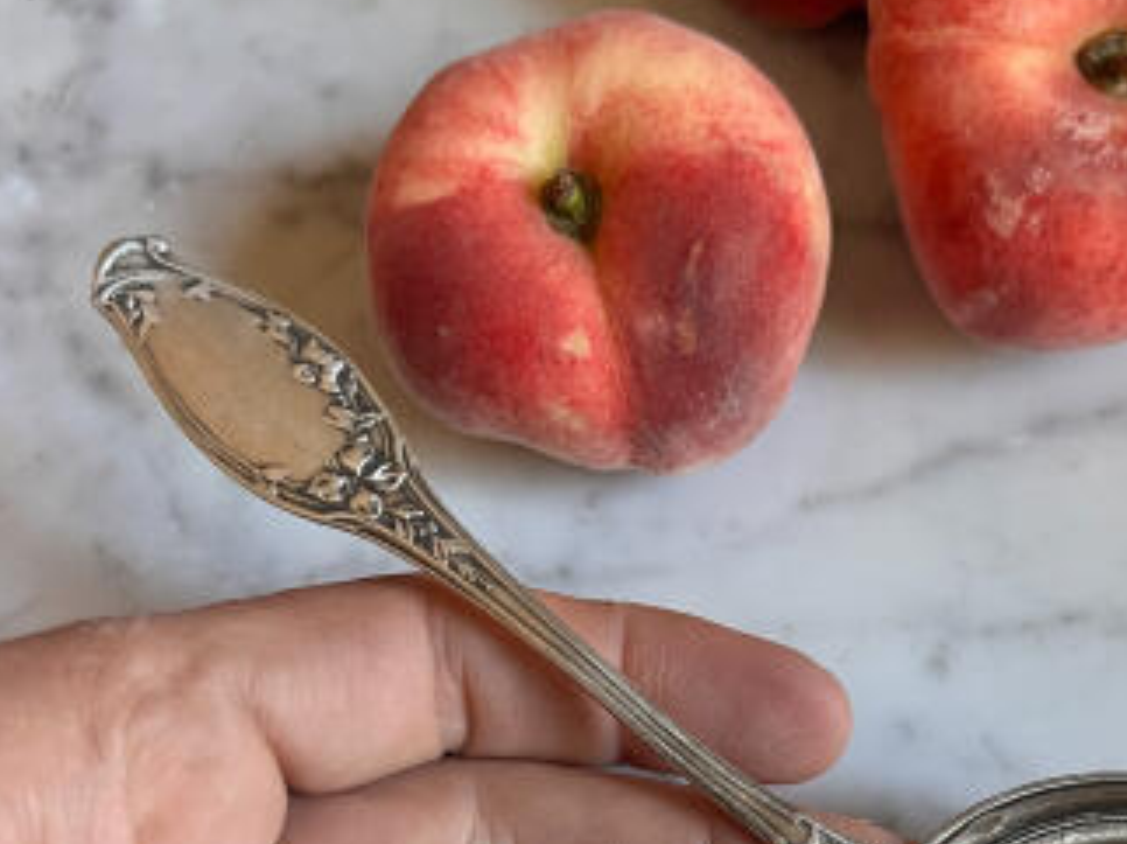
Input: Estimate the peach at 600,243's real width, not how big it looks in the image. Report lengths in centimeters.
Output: 4.8
